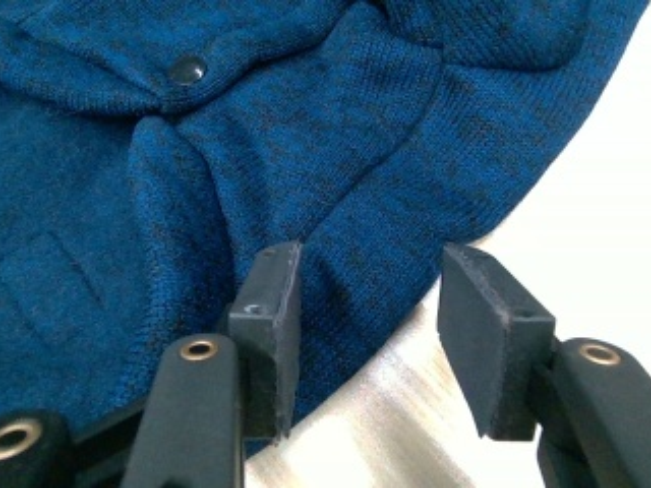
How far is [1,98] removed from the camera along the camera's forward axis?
157 millimetres

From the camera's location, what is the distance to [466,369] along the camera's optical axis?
3.17 inches

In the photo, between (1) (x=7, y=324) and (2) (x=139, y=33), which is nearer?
(1) (x=7, y=324)

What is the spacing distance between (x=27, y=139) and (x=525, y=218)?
0.159 metres

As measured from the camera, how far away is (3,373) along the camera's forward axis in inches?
3.84

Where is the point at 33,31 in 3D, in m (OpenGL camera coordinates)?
(-0.103, 0.075, -0.156)

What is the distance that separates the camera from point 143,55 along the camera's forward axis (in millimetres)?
149

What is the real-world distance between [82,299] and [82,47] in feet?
0.316

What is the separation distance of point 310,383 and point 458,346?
0.032 metres

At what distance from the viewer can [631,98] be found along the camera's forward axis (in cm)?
14.8

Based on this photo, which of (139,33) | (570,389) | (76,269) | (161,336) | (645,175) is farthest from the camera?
(139,33)

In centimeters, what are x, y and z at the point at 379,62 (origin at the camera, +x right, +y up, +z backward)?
(1.7, 5.6, -13.6)

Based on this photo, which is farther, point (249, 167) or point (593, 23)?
point (593, 23)

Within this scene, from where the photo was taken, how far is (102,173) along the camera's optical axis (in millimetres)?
135

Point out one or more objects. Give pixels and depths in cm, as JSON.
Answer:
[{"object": "hem", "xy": [397, 222], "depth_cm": 10.7}, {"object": "snap button", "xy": [190, 68], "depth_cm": 13.7}]

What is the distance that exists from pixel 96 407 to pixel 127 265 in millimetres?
35

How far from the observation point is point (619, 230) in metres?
0.128

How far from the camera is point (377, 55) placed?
0.450 ft
